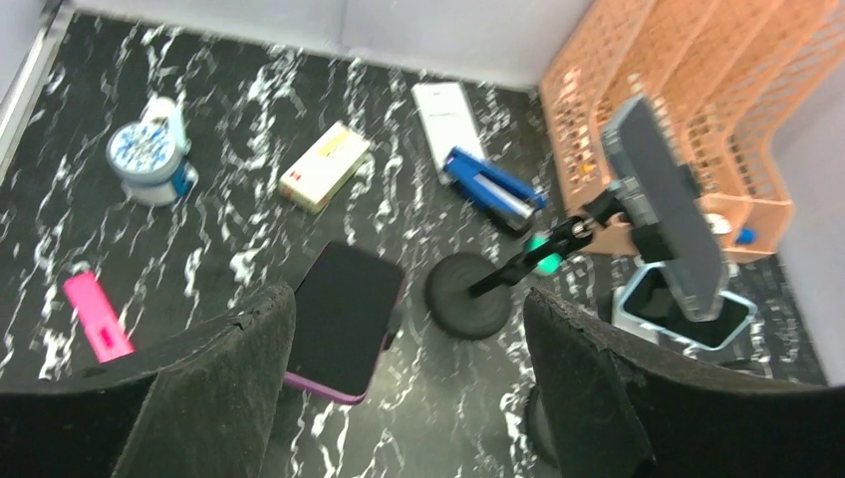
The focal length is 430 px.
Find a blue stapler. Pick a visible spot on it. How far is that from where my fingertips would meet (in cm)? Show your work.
Where the fingertips would meet: pixel (407, 294), depth: about 14.9 cm
Blue stapler: pixel (500, 194), depth: about 59.0 cm
Ahead = object depth - fingertip depth = 59.0 - 14.9 = 44.1 cm
Right of the fingertips: about 12.0 cm
Down from the fingertips: about -8.4 cm
Total distance = sqrt(ahead^2 + right^2 + down^2) = sqrt(44.1^2 + 12.0^2 + (-8.4)^2) = 46.5 cm
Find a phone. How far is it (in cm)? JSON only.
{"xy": [350, 288], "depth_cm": 32.0}
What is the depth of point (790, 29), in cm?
58.3
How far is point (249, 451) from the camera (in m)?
0.108
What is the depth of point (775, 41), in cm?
59.9
